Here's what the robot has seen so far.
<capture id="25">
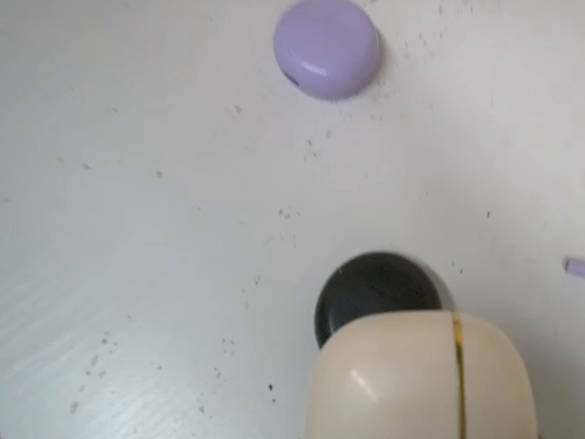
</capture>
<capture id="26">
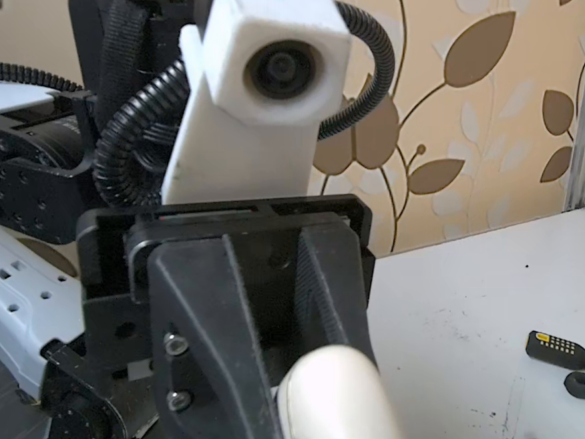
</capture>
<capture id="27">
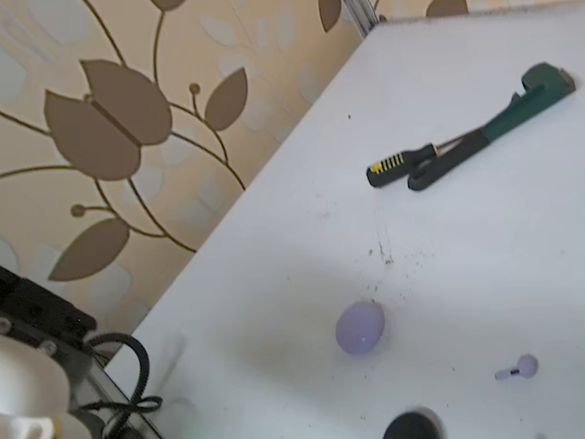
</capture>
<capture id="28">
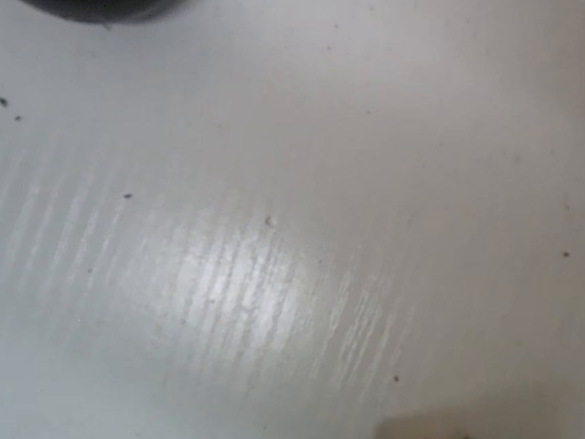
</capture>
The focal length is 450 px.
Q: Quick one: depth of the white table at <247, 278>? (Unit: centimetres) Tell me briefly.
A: Around 10.6 cm.
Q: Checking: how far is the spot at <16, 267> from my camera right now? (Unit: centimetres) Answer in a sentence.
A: The spot at <16, 267> sits about 12.1 cm away.
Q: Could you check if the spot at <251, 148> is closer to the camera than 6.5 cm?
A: No.
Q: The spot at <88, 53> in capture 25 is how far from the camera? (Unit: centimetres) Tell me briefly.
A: Roughly 24.9 cm.
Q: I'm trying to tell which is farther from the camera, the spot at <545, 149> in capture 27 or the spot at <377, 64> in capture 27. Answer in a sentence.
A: The spot at <377, 64> in capture 27 is deeper.
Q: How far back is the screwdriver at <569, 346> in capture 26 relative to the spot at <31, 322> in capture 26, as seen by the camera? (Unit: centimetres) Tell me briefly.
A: Estimated 8.6 cm.
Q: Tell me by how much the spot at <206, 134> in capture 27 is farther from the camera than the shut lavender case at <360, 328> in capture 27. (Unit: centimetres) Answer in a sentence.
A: I'd say 36.3 cm.
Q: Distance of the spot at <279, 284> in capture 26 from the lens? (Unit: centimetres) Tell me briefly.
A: Maybe 17.2 cm.
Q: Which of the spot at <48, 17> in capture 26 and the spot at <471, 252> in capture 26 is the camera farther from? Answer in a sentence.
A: My answer is the spot at <471, 252> in capture 26.
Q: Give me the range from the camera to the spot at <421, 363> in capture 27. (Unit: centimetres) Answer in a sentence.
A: I'd estimate 39.2 cm.
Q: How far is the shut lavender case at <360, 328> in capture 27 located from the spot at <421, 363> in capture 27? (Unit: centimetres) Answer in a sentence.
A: That's roughly 6.9 cm.
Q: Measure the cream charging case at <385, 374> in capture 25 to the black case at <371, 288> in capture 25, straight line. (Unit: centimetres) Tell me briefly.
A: ~9.0 cm
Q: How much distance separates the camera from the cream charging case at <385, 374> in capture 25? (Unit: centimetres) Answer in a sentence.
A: It's about 7.9 cm away.
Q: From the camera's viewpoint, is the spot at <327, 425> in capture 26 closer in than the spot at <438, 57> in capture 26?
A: Yes.
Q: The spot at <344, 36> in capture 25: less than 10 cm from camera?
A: No.
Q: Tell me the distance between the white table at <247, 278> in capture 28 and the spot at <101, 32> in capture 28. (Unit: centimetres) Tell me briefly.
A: approx 5.9 cm
